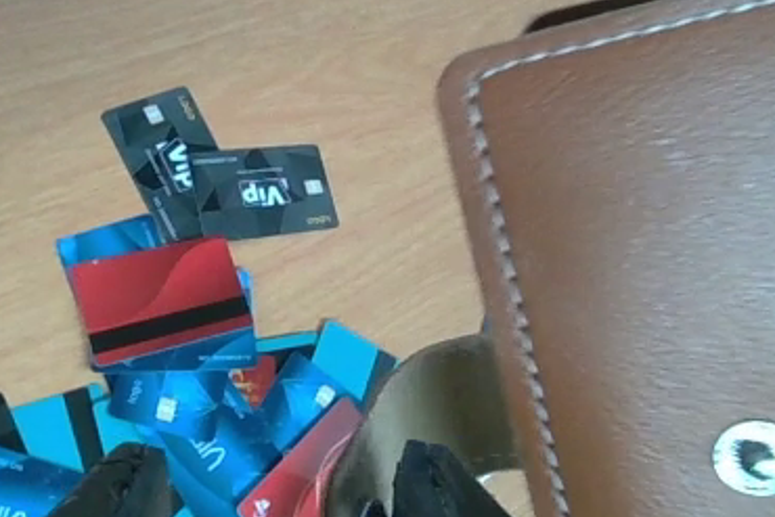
Question: Not the length, the width: how wide is the red VIP card near column 164, row 298? Reply in plain English.
Answer: About 2.0 inches.

Question: The length of the red VIP card near column 164, row 298 is what? Reply in plain English.
Answer: Roughly 3.3 inches.

Question: Quick one: depth of the black card near column 153, row 130? Reply in plain English.
Answer: 18.0 inches, roughly.

